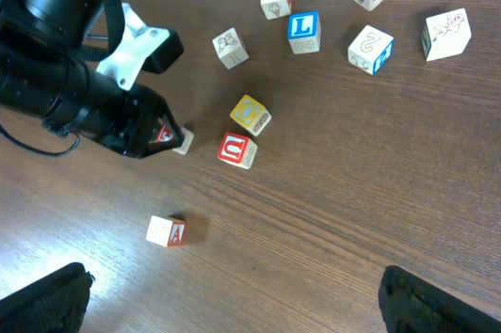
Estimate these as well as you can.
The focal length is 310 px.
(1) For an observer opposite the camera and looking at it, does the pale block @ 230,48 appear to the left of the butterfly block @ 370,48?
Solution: no
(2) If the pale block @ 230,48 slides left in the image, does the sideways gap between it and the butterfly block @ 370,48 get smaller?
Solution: no
